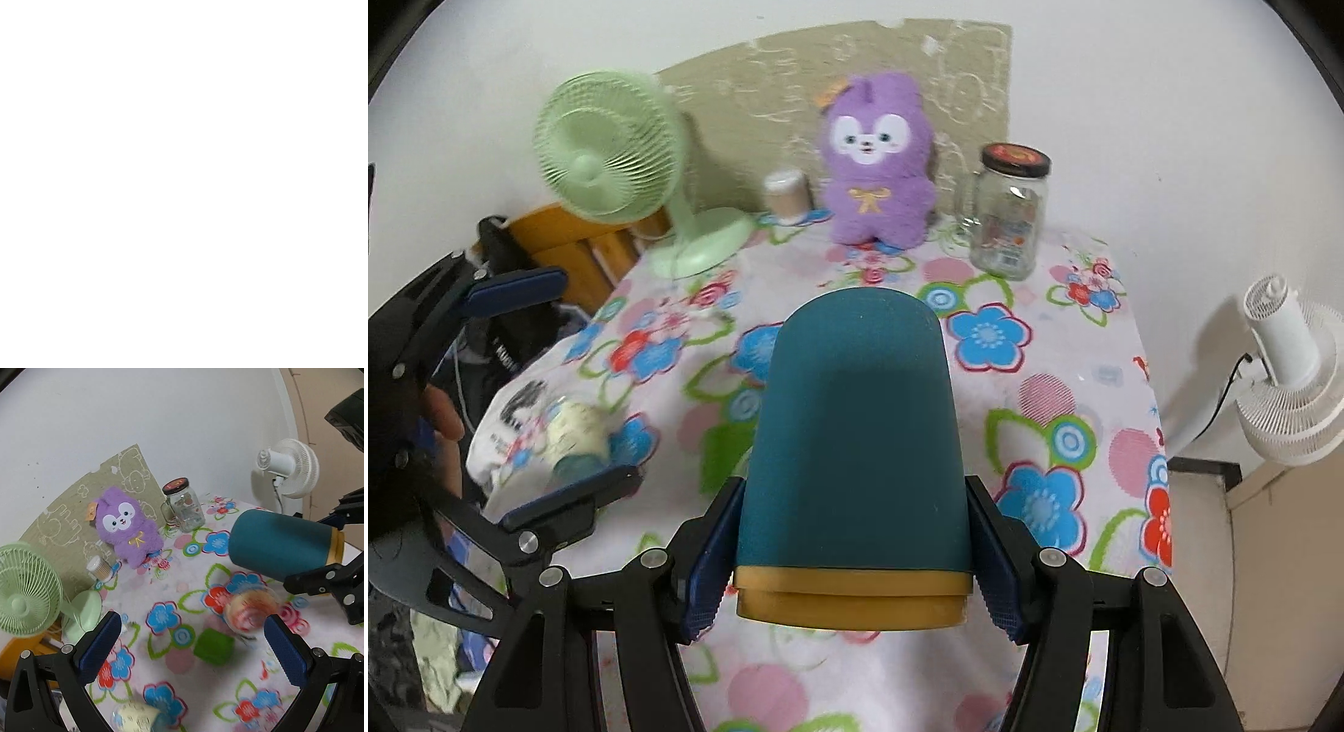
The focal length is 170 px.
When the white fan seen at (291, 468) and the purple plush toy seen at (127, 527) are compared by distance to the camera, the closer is the purple plush toy.
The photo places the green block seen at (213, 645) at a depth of 24.9 centimeters.
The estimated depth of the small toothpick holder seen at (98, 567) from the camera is 45.7 centimeters.
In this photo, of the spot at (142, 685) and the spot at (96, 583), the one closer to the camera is the spot at (142, 685).
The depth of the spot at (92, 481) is 40.7 centimeters.
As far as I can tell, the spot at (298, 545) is 11.3 centimeters from the camera.
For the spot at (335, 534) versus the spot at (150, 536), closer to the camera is the spot at (335, 534).
